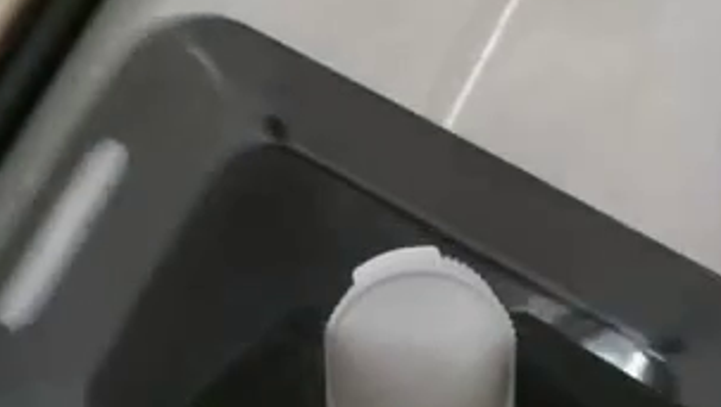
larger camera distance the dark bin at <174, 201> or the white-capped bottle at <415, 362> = the dark bin
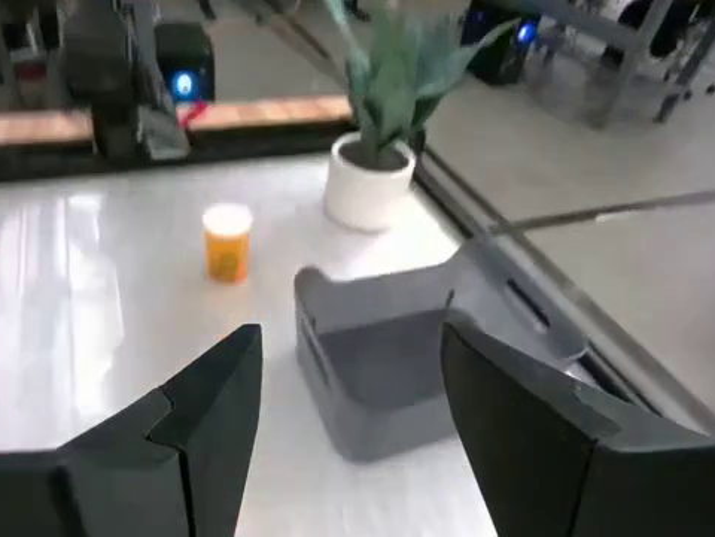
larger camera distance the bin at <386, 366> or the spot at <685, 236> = the spot at <685, 236>
